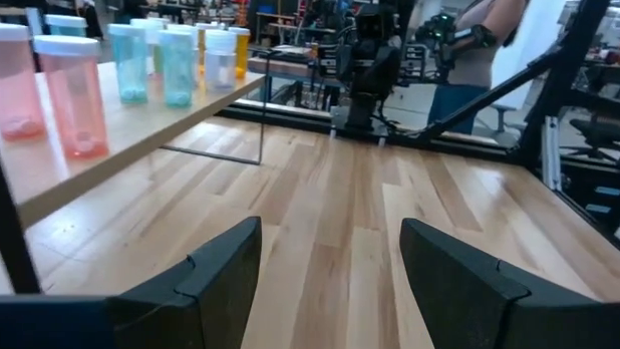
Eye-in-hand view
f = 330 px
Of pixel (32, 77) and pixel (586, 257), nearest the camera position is pixel (32, 77).
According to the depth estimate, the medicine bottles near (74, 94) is 6.8 in from the camera.
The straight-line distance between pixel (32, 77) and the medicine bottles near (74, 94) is 1.8 in.
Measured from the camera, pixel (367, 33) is 22.7 in away.
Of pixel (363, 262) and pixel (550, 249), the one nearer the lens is pixel (363, 262).
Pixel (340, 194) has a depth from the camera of 19.1 in.
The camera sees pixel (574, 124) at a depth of 131.9 in.
